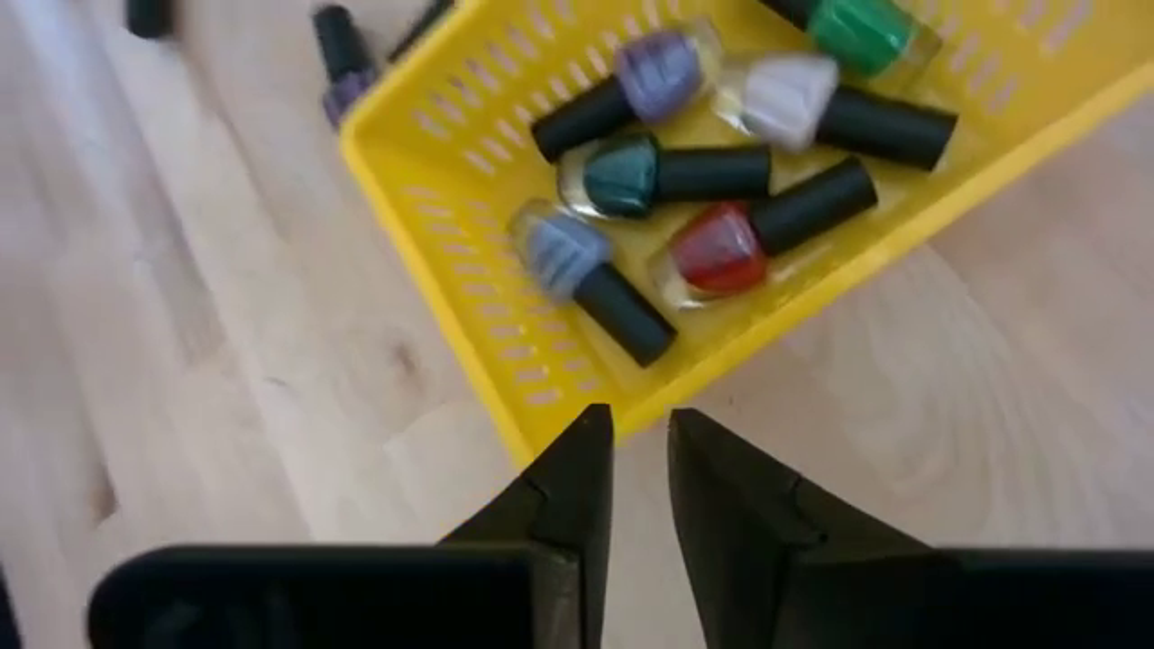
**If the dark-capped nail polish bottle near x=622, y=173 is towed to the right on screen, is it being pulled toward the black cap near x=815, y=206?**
yes

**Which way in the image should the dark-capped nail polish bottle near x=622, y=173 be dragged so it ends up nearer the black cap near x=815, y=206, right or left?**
right

